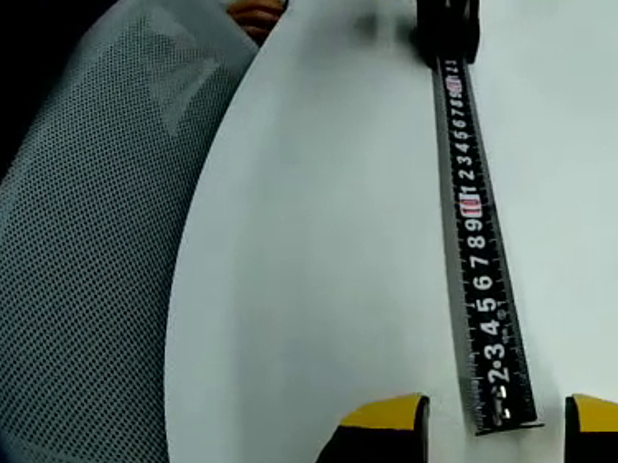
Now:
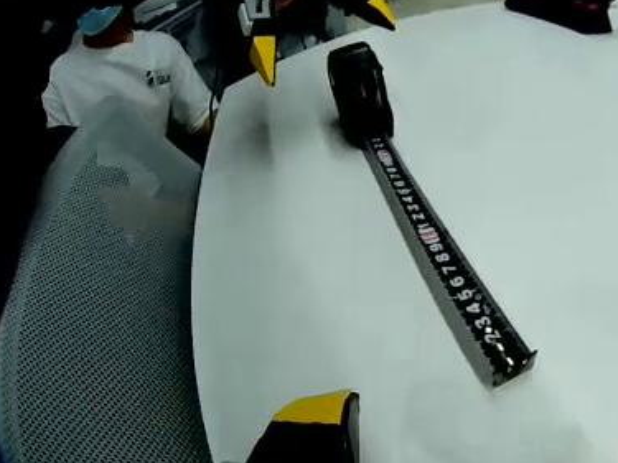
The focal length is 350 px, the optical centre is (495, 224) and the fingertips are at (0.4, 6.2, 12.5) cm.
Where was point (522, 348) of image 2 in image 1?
[528, 406]
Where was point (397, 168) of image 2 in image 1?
[464, 104]
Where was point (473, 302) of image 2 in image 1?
[493, 319]
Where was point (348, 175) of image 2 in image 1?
[407, 96]
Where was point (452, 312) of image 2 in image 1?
[461, 323]
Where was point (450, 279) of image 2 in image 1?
[475, 277]
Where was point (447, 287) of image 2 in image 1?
[467, 288]
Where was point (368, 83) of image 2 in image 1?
out of view
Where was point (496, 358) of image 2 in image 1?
[491, 405]
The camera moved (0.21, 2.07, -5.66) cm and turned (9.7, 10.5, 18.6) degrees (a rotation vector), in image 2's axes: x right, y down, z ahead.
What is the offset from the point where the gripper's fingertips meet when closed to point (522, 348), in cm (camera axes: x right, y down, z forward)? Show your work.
In image 1: (528, 406)
Lens distortion: large, but it mostly cancels out here
With the camera's turn undone = (528, 406) rotated by (-9.7, -10.5, -18.6) degrees = (536, 472)
Disparity in y = 472 - 348 = 124 px
Pixels from centre = 472 - 224 = 248 px
Depth = (focal length · move down - pixels from centre · move ahead) / disparity = (350 · 2.07 - 248 · (-5.66)) / 124 = (724.5 - (-1403.68)) / 124 = 2128.18 / 124 = 17.2 cm
Right of the camera ≈ 1.4 cm
Down from the camera ≈ 6.3 cm
Offset = (right, down, depth) - fingertips = (1.4, 6.3, 17.2) - (0.4, 6.2, 12.5) = (1.0, 0.1, 4.7) cm
Between the fingers? no
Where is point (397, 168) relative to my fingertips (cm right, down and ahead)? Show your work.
In image 1: (464, 104)
Lens distortion: small
With the camera's turn undone = (464, 104) rotated by (-9.7, -10.5, -18.6) degrees = (373, 189)
Disparity in x = 373 - 397 = -24 px
Pixels from centre = 373 - 495 = -122 px
Depth = (focal length · move right - pixels from centre · move ahead) / disparity = (350 · 0.21 - (-122) · (-5.66)) / (-24) = (73.5 - 690.52) / (-24) = -617.02 / (-24) = 25.7 cm
Right of the camera ≈ -7.5 cm
Down from the camera ≈ -4.3 cm
Offset = (right, down, depth) - fingertips = (-7.5, -4.3, 25.7) - (0.4, 6.2, 12.5) = (-7.9, -10.5, 13.2) cm
Between the fingers? no
